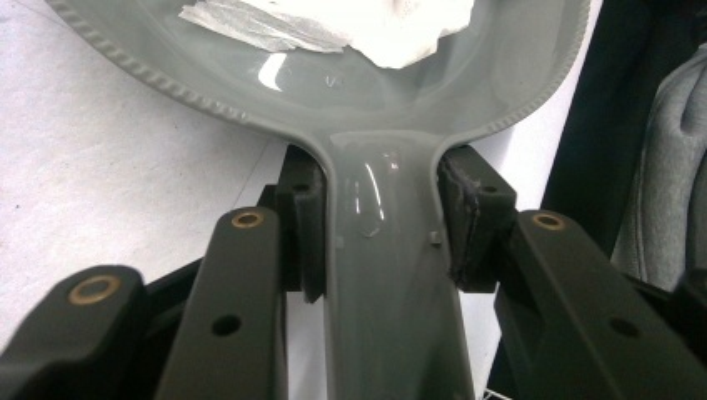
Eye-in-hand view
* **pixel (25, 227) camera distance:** 96 mm
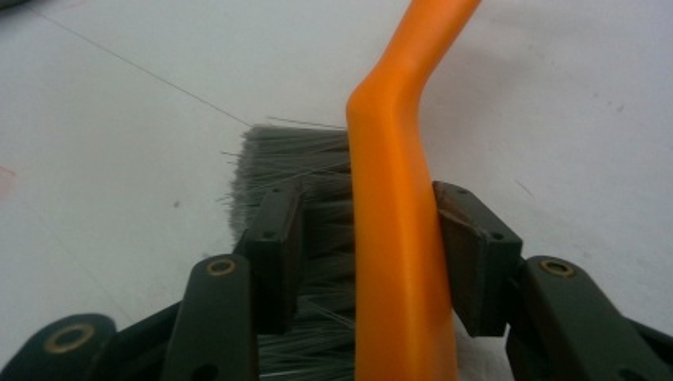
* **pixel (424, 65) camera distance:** 106 mm
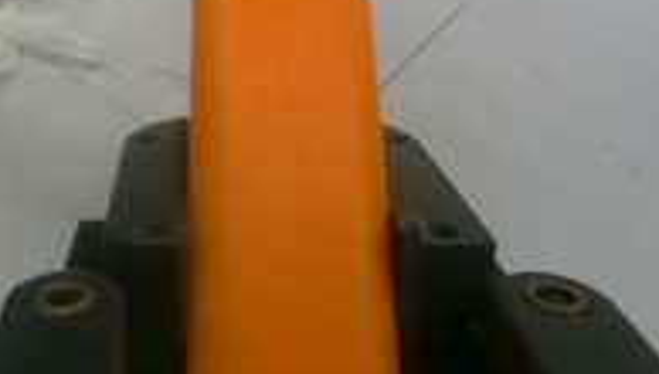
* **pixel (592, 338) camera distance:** 70 mm
